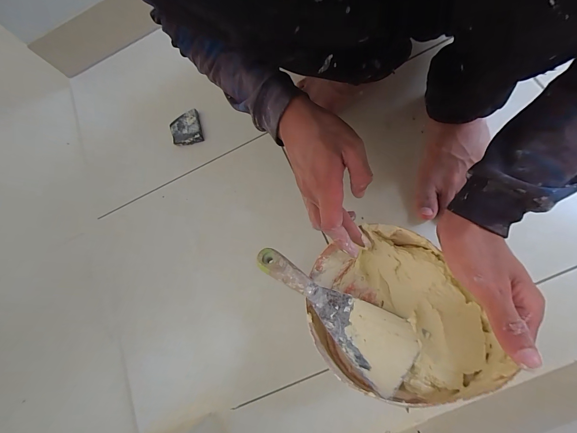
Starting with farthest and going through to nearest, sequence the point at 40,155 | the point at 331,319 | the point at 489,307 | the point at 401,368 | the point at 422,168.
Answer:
the point at 40,155
the point at 422,168
the point at 331,319
the point at 401,368
the point at 489,307

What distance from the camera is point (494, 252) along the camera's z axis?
224 mm

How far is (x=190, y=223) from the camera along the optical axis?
1.681 feet

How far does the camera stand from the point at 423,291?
0.292m

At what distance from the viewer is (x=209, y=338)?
447mm

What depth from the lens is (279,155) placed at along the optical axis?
0.513 metres

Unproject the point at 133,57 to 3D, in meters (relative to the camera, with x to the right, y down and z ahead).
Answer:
(-0.418, -0.427, 0.749)

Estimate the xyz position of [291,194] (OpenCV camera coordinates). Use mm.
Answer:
(6, -40, 502)

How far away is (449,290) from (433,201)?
0.582ft

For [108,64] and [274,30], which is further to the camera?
[108,64]

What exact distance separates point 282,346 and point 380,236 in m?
0.231

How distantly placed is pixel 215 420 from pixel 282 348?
0.456 feet

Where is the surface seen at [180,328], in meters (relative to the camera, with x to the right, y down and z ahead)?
(-0.176, 0.182, 0.457)

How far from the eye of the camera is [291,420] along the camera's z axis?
39.6 cm

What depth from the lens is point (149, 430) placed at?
42.9cm

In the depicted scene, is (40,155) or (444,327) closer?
(444,327)

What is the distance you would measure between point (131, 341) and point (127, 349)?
0.049ft

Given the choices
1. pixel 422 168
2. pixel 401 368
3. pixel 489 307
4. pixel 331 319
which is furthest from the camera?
pixel 422 168

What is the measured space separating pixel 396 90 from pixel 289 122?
0.895ft

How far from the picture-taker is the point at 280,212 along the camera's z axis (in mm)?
495

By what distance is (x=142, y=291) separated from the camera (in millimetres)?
481

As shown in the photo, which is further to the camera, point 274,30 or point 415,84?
point 415,84

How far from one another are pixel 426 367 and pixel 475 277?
0.095 m
